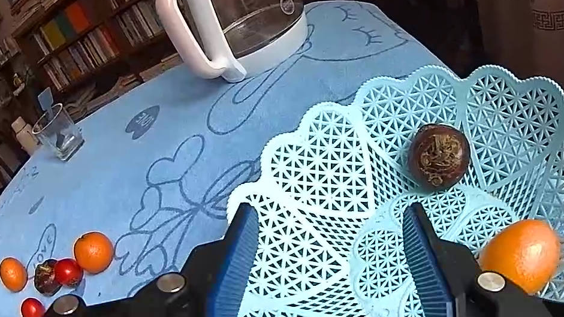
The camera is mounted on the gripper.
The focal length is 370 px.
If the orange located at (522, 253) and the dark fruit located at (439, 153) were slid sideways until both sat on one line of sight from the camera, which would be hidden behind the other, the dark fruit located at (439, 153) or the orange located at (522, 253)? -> The dark fruit.
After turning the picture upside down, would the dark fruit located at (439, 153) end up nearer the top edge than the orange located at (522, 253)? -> No.
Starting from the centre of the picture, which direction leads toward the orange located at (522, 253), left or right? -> Right.
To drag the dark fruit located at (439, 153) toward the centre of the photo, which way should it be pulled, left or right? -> Left.
